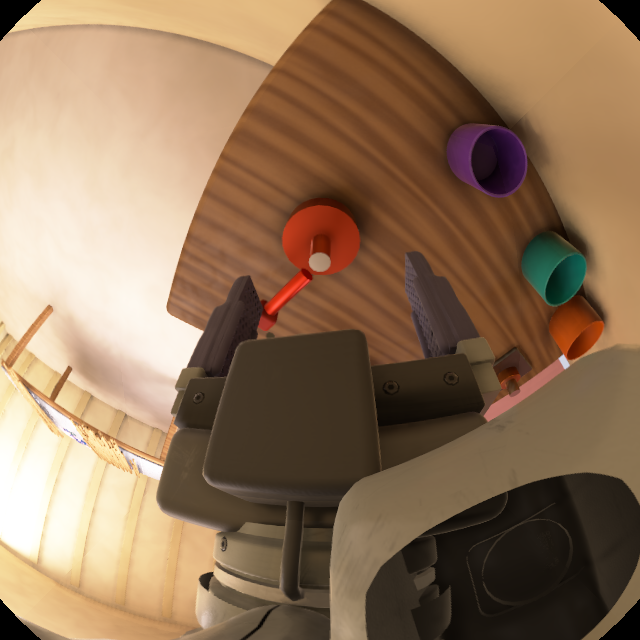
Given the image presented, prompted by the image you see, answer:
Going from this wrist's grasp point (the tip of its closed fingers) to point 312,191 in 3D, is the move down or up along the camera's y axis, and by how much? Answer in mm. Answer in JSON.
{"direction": "up", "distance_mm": 87}

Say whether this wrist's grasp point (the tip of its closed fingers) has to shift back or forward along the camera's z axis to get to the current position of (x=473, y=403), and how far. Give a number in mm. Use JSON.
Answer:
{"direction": "back", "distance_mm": 99}

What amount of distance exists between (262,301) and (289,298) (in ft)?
0.097

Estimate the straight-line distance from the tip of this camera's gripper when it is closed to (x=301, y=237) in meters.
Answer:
0.070

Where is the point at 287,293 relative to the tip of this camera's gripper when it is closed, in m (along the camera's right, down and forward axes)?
(-0.031, 0.003, 0.039)

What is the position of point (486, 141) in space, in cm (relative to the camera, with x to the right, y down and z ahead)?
(14.5, -15.6, 15.1)

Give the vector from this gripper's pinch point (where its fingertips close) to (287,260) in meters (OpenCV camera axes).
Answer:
(-0.038, -0.035, 0.093)

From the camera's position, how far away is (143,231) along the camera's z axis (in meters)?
0.996

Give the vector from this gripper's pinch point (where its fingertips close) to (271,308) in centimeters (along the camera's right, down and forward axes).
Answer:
(-4.5, 1.5, 5.0)

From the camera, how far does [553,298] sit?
0.695 feet

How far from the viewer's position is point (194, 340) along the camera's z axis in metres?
1.504

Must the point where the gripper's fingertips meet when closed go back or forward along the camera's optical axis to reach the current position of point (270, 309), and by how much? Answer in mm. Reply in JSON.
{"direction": "forward", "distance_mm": 51}

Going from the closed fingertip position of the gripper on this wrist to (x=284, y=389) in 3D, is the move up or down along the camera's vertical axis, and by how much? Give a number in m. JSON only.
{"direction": "down", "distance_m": 0.037}

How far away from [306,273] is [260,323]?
0.195ft

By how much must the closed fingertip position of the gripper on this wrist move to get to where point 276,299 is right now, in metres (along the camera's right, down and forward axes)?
(-0.040, 0.008, 0.045)

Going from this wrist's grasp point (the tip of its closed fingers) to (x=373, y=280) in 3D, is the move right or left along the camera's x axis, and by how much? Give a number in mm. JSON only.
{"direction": "right", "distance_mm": 51}

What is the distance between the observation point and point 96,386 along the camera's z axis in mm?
2189

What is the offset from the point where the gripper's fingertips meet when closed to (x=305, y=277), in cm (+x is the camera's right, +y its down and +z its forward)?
(-1.6, -0.7, 2.9)

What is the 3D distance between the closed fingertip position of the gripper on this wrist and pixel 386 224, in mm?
106
